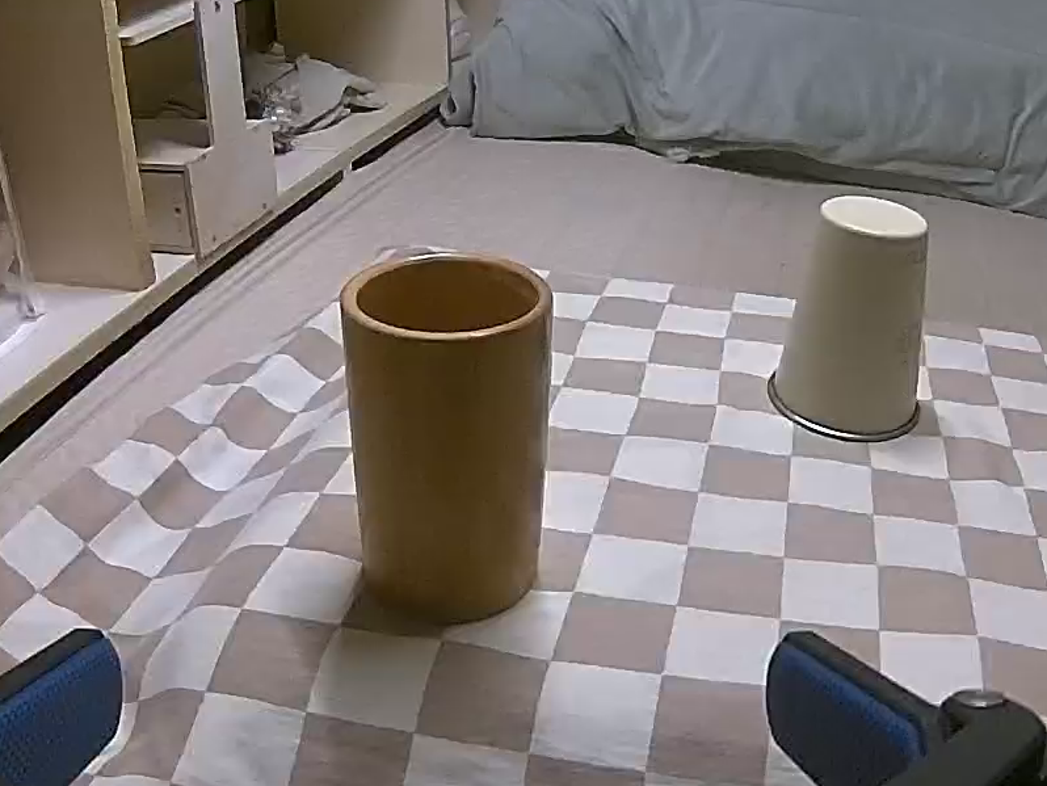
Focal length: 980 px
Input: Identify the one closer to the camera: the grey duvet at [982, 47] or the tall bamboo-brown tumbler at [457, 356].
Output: tall bamboo-brown tumbler
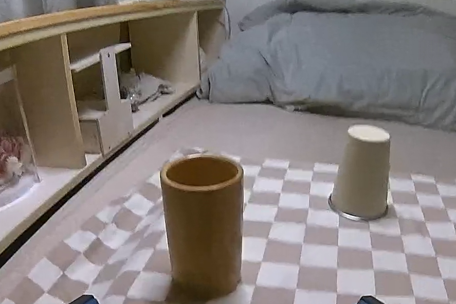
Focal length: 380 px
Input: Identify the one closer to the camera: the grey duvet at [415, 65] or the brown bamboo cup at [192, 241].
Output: brown bamboo cup
